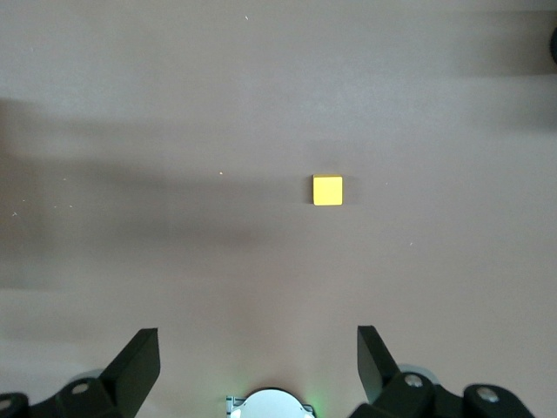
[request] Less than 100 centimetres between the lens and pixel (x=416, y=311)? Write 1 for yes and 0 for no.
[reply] 1
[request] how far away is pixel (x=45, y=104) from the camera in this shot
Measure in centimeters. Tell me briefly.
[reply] 62.6 centimetres from the camera.
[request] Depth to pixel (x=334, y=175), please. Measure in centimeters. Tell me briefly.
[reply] Close to 62.6 centimetres.
